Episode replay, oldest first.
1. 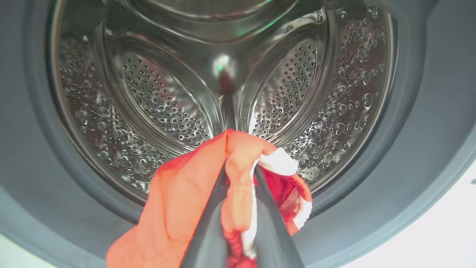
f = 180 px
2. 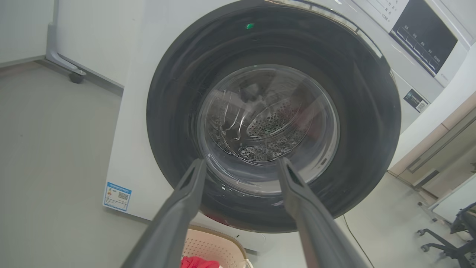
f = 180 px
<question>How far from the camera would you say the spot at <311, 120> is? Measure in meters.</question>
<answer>roughly 0.412 meters</answer>
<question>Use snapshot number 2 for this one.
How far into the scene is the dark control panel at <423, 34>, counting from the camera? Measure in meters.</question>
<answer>roughly 0.259 meters</answer>
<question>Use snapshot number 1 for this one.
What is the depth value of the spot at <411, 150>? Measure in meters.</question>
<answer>roughly 0.131 meters</answer>
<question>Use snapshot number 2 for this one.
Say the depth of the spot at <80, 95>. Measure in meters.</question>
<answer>roughly 0.862 meters</answer>
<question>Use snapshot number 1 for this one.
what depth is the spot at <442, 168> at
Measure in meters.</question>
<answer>roughly 0.116 meters</answer>
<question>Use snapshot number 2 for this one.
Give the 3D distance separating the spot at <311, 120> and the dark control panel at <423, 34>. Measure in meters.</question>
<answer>roughly 0.230 meters</answer>
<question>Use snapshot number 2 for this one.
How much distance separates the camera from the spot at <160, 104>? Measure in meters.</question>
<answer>roughly 0.325 meters</answer>
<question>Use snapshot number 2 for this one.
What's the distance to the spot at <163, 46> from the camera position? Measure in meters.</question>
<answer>roughly 0.303 meters</answer>
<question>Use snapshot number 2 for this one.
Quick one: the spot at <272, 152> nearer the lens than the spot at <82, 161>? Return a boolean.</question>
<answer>true</answer>
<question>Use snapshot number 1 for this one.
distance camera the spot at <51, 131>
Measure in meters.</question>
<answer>roughly 0.137 meters</answer>
